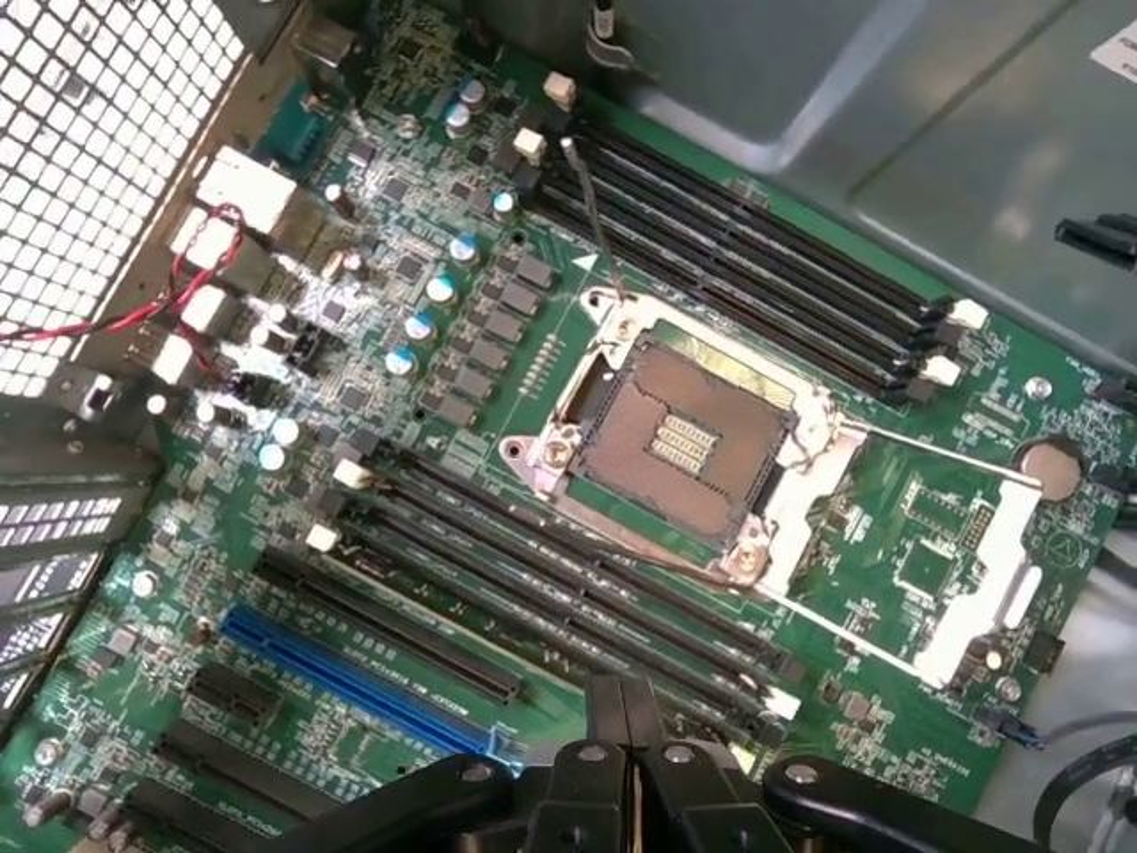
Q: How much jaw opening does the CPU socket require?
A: 3.4 in.
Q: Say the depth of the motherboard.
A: 9.2 in.
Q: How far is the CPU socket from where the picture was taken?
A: 9.1 in.
